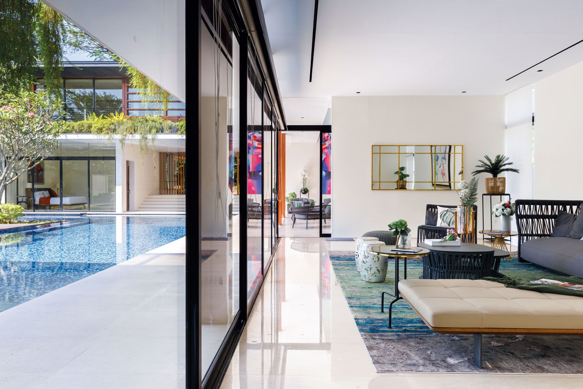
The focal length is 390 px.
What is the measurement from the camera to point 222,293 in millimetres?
2566

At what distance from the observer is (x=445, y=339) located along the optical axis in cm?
296

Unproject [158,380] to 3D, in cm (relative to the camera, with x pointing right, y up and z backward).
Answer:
(-66, -93, -192)

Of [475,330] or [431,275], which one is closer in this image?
[475,330]

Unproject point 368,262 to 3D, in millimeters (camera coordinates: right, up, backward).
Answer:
(948, -830, -4723)

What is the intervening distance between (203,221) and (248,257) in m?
1.75

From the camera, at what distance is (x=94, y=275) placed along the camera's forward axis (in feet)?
4.30

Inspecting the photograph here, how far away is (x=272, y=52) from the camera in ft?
19.1

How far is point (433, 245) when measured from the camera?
14.2 ft

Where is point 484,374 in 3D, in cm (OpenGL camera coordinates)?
(119, -110, -237)

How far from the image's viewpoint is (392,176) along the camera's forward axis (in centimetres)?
862

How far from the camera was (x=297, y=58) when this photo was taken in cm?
614

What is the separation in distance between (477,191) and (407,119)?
2.25 meters

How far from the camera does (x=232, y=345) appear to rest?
2.77 m

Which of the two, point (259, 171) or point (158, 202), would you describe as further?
point (259, 171)

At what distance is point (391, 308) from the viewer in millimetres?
3240

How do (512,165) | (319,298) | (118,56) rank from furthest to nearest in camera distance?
1. (512,165)
2. (319,298)
3. (118,56)

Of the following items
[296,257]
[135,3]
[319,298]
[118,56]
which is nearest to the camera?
[118,56]

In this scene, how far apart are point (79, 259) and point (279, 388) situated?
63.8 inches

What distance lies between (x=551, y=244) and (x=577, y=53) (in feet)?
10.2

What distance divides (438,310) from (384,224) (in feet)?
20.7

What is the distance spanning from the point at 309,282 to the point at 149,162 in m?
3.77

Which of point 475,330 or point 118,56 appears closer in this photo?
point 118,56
